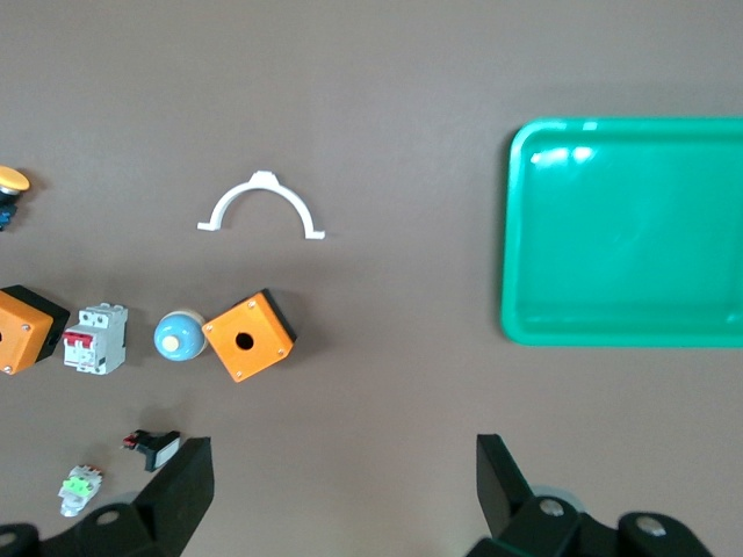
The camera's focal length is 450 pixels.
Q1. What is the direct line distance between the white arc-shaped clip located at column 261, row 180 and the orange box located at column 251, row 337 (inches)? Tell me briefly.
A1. Just about 7.2 inches.

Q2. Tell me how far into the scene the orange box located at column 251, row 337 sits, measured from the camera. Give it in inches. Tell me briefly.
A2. Its depth is about 20.6 inches.

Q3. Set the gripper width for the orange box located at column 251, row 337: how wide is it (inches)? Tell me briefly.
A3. Just about 3.4 inches.

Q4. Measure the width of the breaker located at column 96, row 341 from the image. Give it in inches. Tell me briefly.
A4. About 2.8 inches across.

